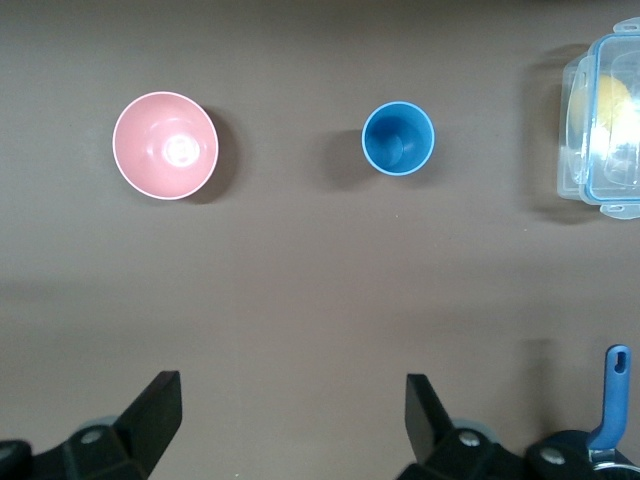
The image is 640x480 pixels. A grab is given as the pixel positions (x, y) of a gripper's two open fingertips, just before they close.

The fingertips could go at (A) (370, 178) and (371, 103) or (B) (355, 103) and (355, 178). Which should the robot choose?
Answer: A

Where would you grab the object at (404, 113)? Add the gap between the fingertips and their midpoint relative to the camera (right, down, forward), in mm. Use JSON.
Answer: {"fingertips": [[362, 168], [435, 149]], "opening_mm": 90, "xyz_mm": [92, -100, 467]}

